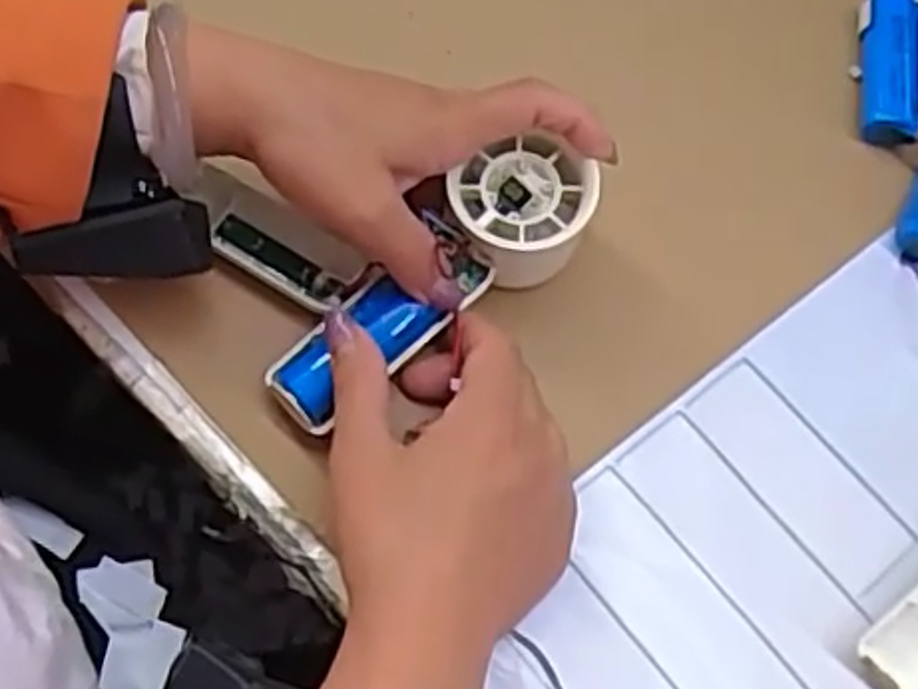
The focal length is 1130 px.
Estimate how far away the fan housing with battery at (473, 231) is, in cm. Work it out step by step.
Endpoints: (267, 389), (591, 158)
Physical span ≈ 15.7 cm
Apparent span = √((591 - 267)² + (389 - 158)²) = 398 px
Depth = focal length × physical span / apparent span = 1130 × 15.7 / 398 = 44.6 cm
